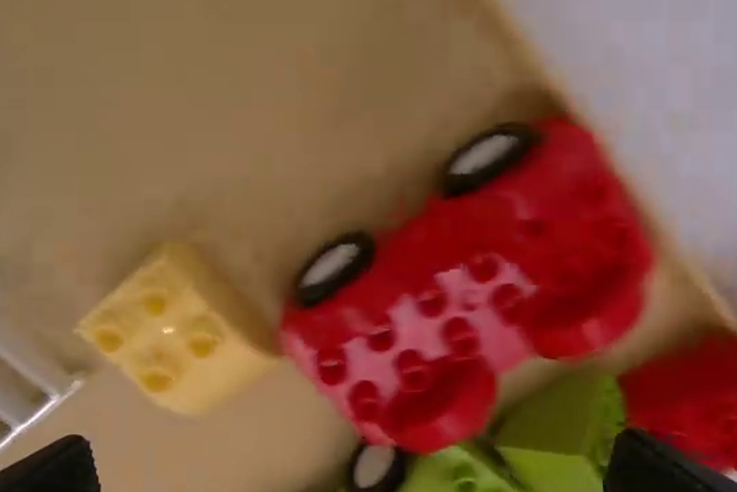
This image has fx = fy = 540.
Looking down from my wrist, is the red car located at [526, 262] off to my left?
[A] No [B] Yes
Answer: A
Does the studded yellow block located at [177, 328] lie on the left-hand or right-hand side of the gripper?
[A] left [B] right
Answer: A
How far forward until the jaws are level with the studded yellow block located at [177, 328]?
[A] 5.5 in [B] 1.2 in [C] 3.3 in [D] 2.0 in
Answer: D
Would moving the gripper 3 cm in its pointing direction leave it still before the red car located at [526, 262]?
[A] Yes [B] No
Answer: A
